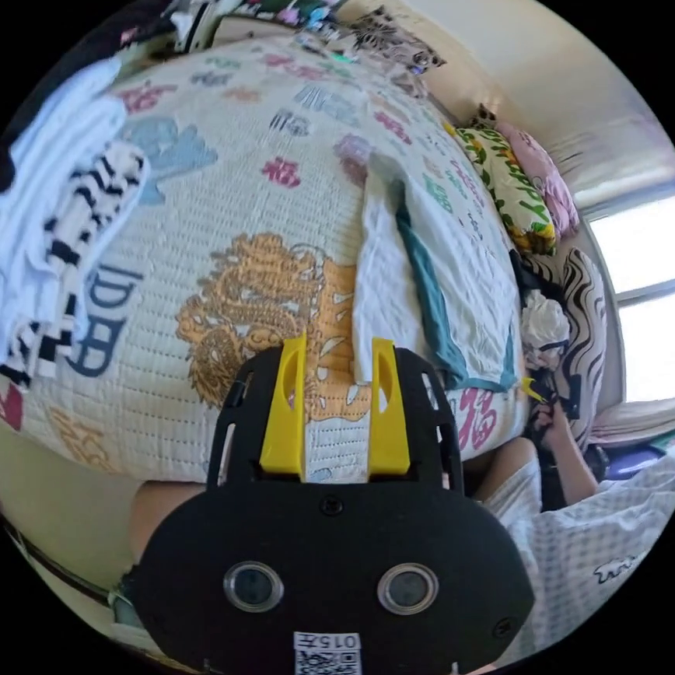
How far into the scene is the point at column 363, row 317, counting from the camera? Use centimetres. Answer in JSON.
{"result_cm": 22.0}
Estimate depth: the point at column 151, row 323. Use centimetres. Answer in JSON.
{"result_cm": 12.0}
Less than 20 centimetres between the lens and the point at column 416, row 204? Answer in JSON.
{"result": false}
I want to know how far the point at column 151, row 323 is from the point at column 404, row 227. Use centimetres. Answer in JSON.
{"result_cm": 31.1}
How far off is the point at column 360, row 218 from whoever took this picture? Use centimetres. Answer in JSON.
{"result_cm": 24.8}
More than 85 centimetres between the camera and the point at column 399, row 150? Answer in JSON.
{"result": false}
